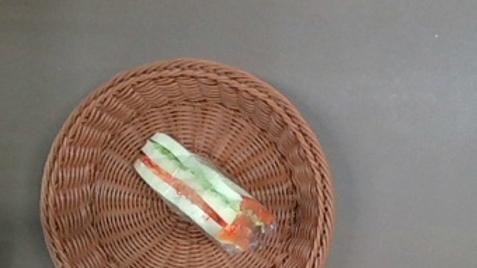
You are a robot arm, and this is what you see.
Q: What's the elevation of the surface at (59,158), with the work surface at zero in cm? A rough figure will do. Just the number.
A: 6
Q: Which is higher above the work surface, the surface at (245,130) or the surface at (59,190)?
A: surface at (59,190)
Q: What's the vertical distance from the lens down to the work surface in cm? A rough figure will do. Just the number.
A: 60
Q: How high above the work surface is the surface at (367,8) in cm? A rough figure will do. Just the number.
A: 0
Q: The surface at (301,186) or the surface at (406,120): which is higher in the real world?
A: surface at (301,186)
